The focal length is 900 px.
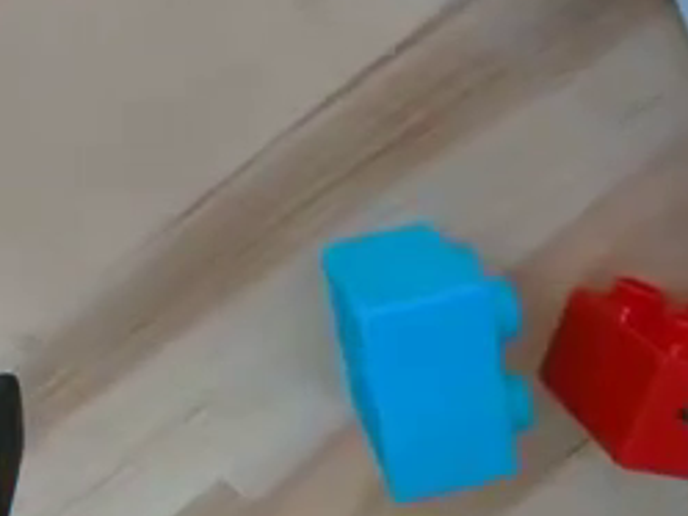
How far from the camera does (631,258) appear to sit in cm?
16.5

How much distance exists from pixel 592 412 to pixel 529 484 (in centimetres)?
3.1

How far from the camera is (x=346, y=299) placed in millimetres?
136

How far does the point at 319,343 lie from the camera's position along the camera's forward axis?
6.25 inches

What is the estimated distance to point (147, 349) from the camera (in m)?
0.15

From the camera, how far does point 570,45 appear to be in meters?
0.15

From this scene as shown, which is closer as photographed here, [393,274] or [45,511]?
[393,274]

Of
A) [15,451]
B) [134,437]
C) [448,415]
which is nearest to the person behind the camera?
[15,451]

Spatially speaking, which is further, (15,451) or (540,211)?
(540,211)

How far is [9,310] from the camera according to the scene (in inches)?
5.76

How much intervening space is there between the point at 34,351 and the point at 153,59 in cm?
5.4

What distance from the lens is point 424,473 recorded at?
5.29 inches

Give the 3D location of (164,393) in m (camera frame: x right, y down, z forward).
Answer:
(-0.032, 0.024, 0.156)

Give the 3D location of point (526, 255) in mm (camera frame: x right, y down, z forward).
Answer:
(32, -1, 161)

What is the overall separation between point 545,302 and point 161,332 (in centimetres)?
6.9

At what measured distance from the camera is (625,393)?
5.69 inches

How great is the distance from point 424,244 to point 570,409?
0.04 metres

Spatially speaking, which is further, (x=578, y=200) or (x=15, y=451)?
(x=578, y=200)

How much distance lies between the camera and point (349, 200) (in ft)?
0.50

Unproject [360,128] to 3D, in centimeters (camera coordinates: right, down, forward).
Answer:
(0.2, -2.1, 14.7)

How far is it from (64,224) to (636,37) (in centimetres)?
9.9

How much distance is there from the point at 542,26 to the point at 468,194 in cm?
3.0

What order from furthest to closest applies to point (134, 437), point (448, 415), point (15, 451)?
point (134, 437)
point (448, 415)
point (15, 451)
